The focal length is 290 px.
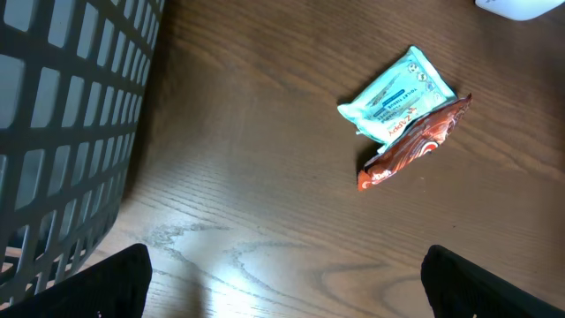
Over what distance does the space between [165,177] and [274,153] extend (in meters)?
0.13

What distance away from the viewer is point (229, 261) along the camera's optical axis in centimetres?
36.0

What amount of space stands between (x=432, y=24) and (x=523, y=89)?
16.8cm

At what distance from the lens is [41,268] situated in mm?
161

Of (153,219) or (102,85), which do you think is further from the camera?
(153,219)

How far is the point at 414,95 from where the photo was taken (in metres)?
0.34

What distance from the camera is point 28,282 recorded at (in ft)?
0.49

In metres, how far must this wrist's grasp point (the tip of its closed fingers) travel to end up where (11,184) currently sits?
0.12

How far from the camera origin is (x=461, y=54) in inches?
14.80

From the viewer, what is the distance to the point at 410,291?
0.41 meters

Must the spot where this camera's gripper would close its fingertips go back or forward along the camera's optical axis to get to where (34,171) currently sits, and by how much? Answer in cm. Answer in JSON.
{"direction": "forward", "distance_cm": 3.9}

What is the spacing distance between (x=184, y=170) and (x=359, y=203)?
22.6cm

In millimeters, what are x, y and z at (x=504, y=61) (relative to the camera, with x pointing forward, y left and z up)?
(387, -301, 135)

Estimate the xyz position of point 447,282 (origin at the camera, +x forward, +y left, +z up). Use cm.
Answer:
(8.1, -4.7, -3.5)

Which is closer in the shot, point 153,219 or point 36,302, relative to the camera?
point 36,302

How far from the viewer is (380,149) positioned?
0.34 metres

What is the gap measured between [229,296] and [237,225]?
0.09 meters

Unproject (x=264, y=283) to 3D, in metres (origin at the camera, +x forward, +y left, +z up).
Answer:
(0.371, 0.026, -0.160)

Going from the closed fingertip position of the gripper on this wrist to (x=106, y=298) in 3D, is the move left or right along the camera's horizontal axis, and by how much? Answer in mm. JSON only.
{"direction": "left", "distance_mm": 48}

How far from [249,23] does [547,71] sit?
0.42 m

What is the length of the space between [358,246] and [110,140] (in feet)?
1.03

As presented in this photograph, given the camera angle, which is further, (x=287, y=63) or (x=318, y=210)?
(x=318, y=210)

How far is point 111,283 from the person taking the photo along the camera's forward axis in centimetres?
8.0

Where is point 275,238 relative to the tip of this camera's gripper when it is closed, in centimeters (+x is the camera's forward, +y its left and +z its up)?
(27.1, 1.0, -6.7)

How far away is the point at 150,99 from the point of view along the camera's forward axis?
0.32 metres

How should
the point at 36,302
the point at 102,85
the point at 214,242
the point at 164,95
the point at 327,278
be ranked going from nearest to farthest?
the point at 36,302
the point at 102,85
the point at 164,95
the point at 214,242
the point at 327,278

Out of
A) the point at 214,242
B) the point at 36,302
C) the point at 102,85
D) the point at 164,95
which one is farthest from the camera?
the point at 214,242
